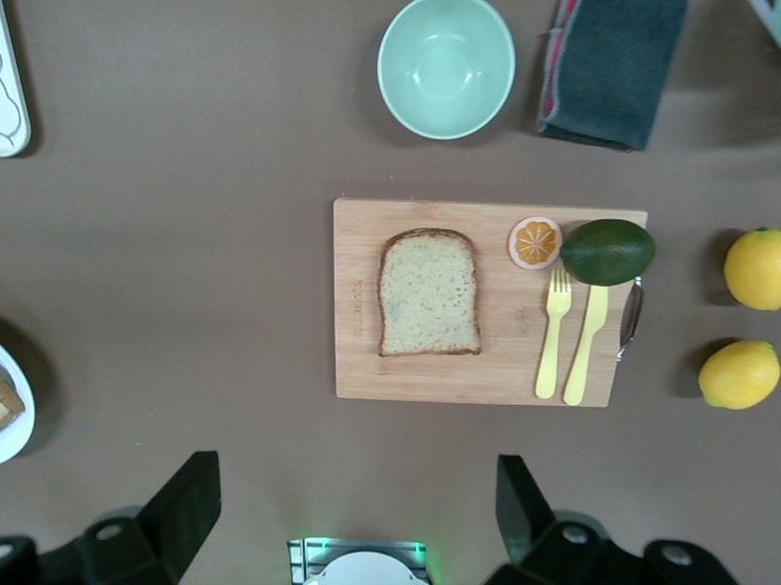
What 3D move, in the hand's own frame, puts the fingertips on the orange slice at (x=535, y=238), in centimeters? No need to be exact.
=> In the gripper's frame, the offset from the fingertips to the orange slice at (x=535, y=238) is 16 cm to the right, 8 cm up and 34 cm forward.
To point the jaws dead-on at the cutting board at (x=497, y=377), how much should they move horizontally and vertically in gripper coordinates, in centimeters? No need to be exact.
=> The gripper should go 14 cm to the right and 8 cm down.
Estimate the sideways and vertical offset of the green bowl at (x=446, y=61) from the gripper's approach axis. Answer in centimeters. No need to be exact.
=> The alignment correction needed for the green bowl at (x=446, y=61) in the gripper frame is 6 cm to the right and 25 cm up.
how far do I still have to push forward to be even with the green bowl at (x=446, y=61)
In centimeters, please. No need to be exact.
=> Looks like 32 cm.
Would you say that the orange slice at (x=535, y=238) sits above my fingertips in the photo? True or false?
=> True.
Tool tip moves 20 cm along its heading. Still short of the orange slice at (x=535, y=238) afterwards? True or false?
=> True
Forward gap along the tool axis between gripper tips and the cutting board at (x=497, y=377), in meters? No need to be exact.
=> Around 0.39 m to go.
